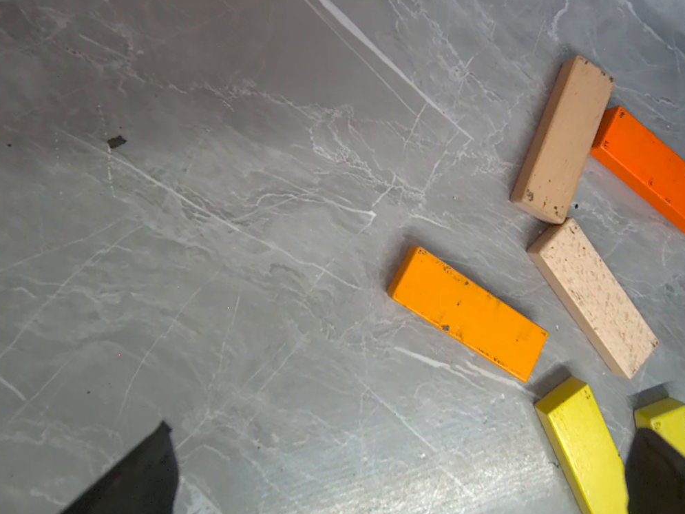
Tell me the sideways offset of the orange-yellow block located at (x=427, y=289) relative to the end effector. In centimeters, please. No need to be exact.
1 centimeter to the right

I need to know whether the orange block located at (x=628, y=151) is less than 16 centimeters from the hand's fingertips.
nope

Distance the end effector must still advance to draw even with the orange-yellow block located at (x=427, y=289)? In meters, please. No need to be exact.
0.12 meters

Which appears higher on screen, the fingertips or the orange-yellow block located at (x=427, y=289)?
the orange-yellow block located at (x=427, y=289)

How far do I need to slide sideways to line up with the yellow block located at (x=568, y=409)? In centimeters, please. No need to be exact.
9 centimeters to the right

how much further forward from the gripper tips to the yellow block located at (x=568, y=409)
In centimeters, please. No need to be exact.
11 centimeters

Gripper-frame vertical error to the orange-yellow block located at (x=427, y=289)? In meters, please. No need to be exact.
0.06 meters down

